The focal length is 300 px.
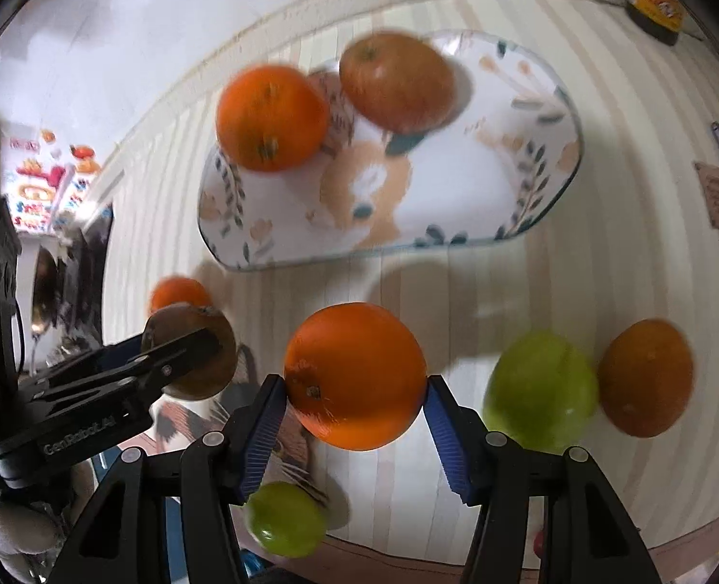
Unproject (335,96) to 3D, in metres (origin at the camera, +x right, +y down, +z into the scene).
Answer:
(-0.018, -0.149, 0.190)

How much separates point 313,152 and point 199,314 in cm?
12.2

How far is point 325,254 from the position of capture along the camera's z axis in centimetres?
16.0

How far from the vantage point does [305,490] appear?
183mm

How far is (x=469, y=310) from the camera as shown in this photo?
0.15m

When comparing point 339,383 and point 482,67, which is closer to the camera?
point 339,383

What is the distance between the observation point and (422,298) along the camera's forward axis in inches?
6.39

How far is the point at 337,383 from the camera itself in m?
0.10

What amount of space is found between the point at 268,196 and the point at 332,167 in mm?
56

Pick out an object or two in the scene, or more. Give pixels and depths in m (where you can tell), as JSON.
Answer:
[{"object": "reddish apple", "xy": [396, 82], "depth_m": 0.117}, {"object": "floral plate", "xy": [476, 209], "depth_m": 0.142}, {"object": "green apple", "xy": [541, 392], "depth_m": 0.092}, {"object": "dull orange", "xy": [646, 377]}]

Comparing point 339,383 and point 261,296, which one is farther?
point 261,296

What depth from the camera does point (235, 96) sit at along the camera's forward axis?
136mm

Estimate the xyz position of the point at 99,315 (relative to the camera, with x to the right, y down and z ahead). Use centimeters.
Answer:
(-49.8, 3.9, 40.3)

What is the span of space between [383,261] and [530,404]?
11.3cm

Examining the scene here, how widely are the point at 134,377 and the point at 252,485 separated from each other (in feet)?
0.23

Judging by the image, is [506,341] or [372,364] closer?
[372,364]

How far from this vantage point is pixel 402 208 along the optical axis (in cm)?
16.2

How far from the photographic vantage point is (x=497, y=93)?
0.14 meters
